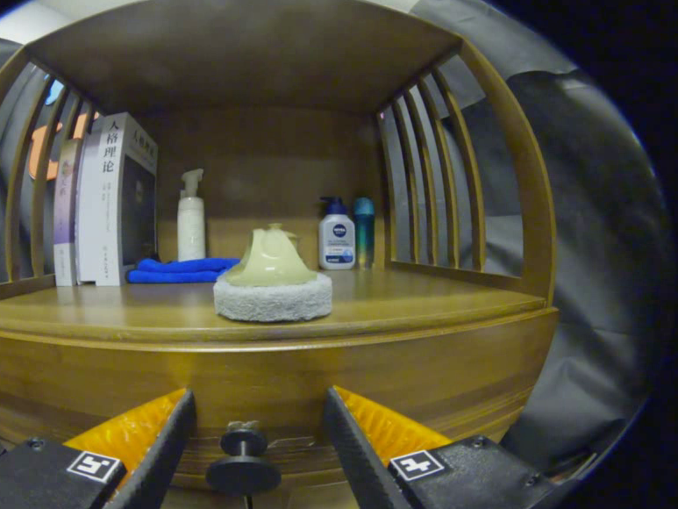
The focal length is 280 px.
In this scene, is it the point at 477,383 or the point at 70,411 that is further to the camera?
the point at 477,383

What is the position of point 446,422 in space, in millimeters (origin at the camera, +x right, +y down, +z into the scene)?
(95, 139, 169)

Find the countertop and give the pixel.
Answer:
(132,314)

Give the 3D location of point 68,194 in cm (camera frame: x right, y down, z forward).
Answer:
(-34.4, -11.1, 23.8)

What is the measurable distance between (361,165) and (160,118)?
0.45 metres

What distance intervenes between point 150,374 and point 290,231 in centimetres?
45.9

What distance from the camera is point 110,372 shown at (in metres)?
0.10

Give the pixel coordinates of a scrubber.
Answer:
(273, 282)

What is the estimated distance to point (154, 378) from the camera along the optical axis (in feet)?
0.36

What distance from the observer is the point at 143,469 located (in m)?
0.05

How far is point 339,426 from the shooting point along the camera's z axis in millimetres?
109

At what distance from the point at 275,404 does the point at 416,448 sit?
0.08 meters

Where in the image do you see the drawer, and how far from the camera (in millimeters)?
(253, 384), 127 millimeters

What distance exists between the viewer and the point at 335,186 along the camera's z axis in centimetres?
57.9

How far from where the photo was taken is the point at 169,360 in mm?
113

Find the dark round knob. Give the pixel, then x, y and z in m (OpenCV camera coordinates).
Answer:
(243, 463), at (-0.032, 0.099, 0.081)

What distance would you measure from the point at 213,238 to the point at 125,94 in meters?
0.37

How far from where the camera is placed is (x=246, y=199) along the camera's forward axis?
526 millimetres

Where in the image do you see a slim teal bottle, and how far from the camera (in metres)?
(364,231), 0.553 metres

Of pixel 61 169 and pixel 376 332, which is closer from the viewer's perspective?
pixel 376 332

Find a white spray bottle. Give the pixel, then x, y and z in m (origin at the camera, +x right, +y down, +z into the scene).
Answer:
(191,217), at (-0.254, -0.082, 0.447)

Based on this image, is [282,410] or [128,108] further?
[128,108]

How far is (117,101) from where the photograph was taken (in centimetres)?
29.8
